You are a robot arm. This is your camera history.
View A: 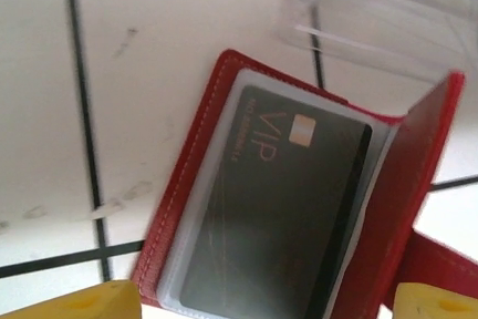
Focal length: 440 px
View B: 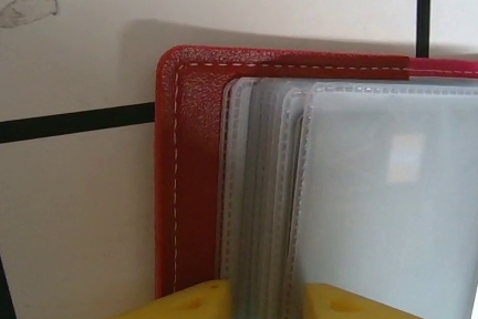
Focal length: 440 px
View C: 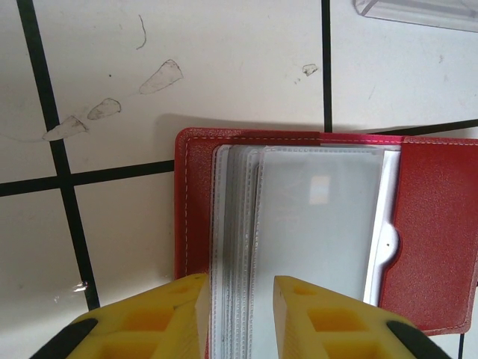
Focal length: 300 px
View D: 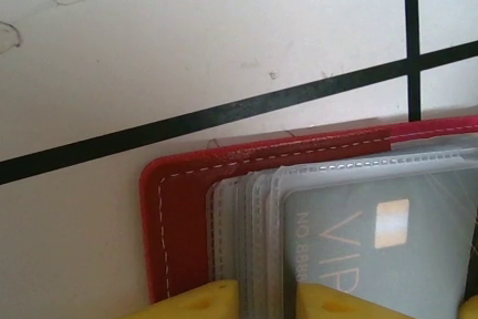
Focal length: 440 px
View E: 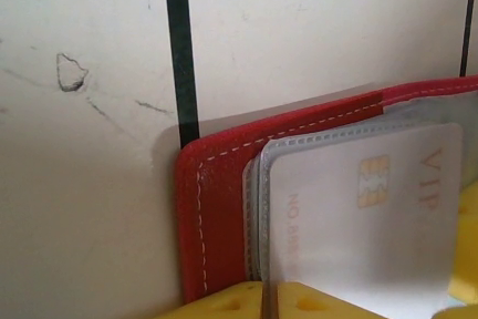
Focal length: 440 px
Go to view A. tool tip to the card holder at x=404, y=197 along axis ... 24 millimetres.
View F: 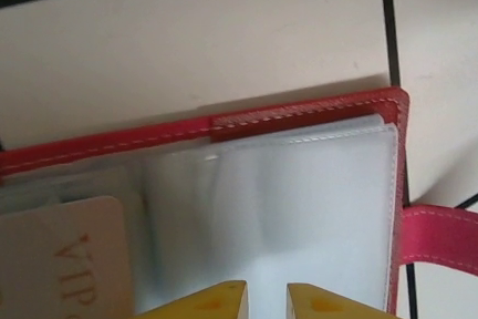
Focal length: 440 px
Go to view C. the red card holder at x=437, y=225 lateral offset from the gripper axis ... Right by 96 millimetres.
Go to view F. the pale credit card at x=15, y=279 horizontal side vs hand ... Left.
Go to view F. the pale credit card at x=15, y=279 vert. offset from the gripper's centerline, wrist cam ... Up by 14 millimetres.
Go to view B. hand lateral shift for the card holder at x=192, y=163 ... Left by 15 millimetres.
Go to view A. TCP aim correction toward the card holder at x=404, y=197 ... Right by 34 millimetres, up by 11 millimetres.
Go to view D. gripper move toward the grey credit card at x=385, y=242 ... Right by 27 millimetres, up by 8 millimetres, forward by 10 millimetres.
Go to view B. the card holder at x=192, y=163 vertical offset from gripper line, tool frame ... Up by 31 millimetres.
